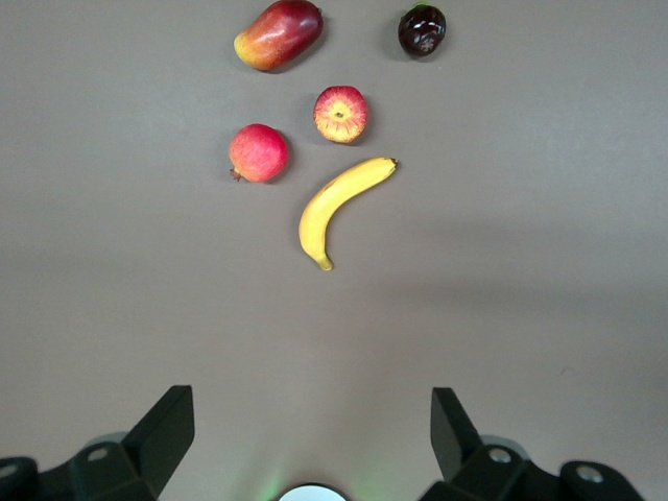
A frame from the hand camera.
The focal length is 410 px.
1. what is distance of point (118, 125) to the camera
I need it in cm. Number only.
60.1
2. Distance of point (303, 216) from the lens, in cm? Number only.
58.9
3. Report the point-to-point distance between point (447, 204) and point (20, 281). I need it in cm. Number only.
70.1
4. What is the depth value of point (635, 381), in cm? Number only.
64.4
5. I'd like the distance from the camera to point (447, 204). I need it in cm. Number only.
60.1
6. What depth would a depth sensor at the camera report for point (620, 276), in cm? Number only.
60.9
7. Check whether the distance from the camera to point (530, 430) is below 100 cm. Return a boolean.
True
